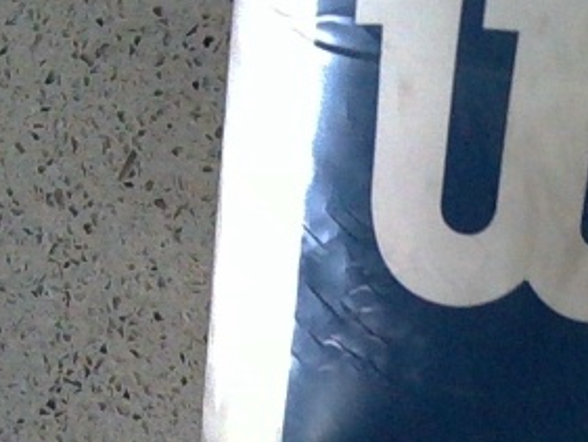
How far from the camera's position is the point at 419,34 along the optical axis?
0.244 ft

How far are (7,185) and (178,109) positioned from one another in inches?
1.77

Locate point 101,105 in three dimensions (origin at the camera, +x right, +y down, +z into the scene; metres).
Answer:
(-0.037, -0.022, 0.177)

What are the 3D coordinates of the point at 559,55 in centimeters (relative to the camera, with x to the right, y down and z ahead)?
(2.3, -1.4, 7.1)

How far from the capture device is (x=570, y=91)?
0.071 meters

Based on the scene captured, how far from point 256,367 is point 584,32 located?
44 millimetres

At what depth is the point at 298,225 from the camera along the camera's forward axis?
0.081 meters

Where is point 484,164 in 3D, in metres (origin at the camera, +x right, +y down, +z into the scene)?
(0.017, -0.005, 0.073)

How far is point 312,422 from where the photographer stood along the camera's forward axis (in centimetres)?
8.0

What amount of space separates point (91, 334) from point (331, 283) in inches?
4.39

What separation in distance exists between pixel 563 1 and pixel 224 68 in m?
0.101

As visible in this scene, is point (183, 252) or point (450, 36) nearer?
point (450, 36)

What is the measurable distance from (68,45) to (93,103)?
13 millimetres

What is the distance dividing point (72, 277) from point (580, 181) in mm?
131

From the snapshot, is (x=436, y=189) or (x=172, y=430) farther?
(x=172, y=430)

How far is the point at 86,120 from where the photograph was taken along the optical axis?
0.179 metres

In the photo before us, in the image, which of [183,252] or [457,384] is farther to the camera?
[183,252]

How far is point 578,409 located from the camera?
0.073 meters

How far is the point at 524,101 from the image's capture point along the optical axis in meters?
0.072

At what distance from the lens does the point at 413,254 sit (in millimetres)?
76

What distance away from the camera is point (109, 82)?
0.176 metres
